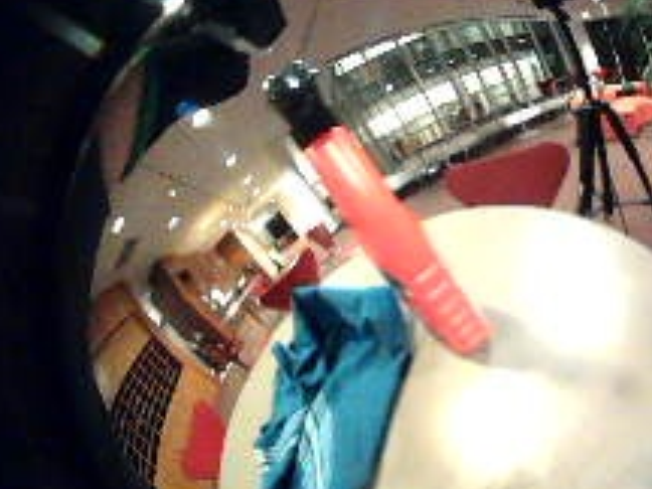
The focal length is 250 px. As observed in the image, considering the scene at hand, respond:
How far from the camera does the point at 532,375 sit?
13.3 centimetres

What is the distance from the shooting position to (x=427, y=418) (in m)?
0.19

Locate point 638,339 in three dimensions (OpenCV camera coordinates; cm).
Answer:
(22.8, 7.4, 6.5)

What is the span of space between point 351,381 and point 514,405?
0.20 metres

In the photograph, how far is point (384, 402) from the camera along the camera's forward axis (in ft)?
0.73

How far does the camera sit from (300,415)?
30.3cm

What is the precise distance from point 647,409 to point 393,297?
311 mm

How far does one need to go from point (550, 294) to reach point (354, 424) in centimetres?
26.2

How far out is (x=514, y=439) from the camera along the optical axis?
10.8cm

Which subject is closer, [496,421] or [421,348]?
[496,421]

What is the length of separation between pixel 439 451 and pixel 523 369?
4.33 inches

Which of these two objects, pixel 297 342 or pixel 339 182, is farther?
pixel 297 342

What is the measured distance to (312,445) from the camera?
0.846ft

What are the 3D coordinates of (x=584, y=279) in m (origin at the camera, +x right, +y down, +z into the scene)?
(0.245, 0.030, 0.144)

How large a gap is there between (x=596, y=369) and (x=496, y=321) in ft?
0.39

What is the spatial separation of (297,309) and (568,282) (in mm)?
366

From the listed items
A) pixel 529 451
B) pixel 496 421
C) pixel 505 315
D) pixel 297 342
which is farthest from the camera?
pixel 297 342

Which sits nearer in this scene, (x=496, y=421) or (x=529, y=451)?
(x=529, y=451)

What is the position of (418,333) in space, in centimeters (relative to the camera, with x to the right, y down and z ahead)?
(10.7, 11.0, 27.6)

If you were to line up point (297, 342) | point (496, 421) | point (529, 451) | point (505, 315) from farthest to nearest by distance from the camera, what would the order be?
point (297, 342)
point (505, 315)
point (496, 421)
point (529, 451)

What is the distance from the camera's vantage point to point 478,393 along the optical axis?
6.42 inches

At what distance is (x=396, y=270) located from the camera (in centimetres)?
17.3

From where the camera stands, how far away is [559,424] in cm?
8.6
